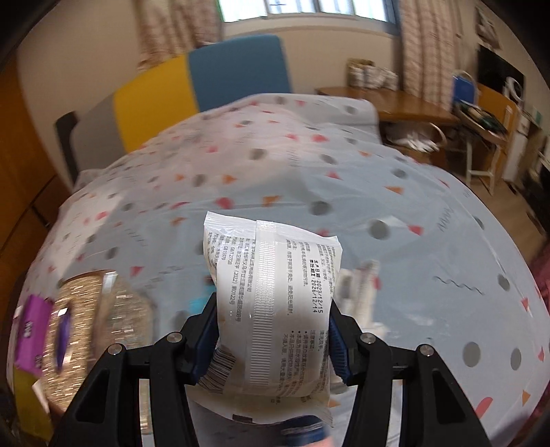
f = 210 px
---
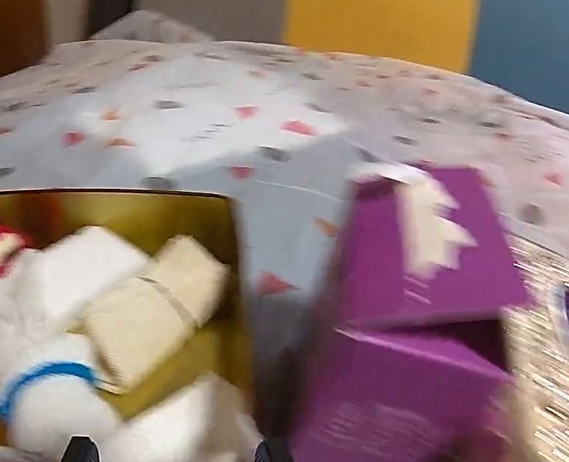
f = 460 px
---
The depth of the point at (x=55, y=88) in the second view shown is 24.0 inches.
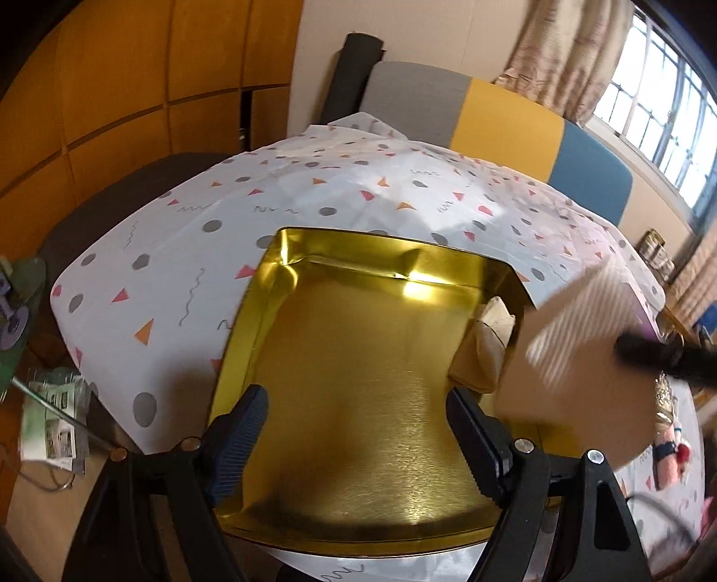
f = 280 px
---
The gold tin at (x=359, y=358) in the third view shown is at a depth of 9.4 inches.
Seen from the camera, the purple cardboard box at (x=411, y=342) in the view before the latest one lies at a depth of 4.9 inches.
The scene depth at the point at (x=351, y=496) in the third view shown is 6.3 inches.
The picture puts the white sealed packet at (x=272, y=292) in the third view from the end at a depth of 3.7 inches.
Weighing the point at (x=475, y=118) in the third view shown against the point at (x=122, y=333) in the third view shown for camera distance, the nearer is the point at (x=122, y=333) in the third view shown.
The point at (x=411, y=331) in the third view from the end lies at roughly 6.8 inches from the camera.
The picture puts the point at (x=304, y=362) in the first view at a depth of 3.4 inches.
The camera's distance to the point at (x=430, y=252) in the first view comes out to 8.9 inches.
